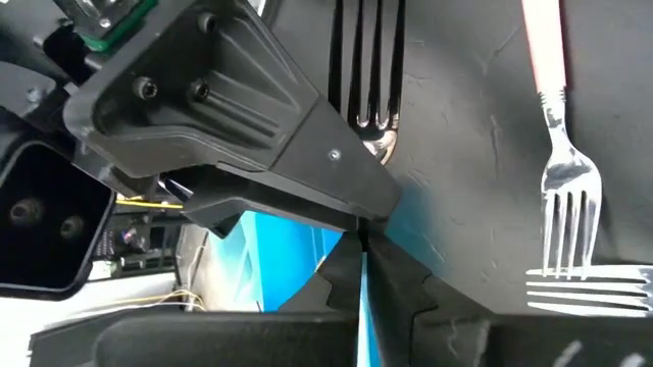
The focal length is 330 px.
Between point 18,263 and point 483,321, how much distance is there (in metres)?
0.135

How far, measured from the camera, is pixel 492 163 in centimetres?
20.7

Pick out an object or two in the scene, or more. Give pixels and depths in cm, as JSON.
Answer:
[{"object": "pink-handled fork", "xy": [556, 133], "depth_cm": 17.2}]

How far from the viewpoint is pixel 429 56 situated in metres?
0.245

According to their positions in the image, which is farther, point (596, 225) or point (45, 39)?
point (596, 225)

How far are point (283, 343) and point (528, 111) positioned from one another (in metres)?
0.204

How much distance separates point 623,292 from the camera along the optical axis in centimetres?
15.5

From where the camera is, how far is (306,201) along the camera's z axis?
4.67 inches

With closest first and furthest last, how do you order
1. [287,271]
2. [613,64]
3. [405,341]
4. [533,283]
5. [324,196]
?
[405,341]
[324,196]
[613,64]
[533,283]
[287,271]

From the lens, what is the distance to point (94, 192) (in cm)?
12.5

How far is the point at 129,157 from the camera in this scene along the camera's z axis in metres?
0.090

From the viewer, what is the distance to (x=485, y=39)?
21.0 cm

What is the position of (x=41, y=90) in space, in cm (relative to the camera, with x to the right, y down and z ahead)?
(-8.9, -3.0, 10.1)

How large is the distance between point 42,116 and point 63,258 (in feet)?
0.167

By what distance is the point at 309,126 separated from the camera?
0.307 ft

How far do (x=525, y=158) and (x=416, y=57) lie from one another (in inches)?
4.55

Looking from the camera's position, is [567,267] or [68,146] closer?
[68,146]

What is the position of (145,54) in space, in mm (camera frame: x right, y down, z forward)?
(-44, -32, 78)
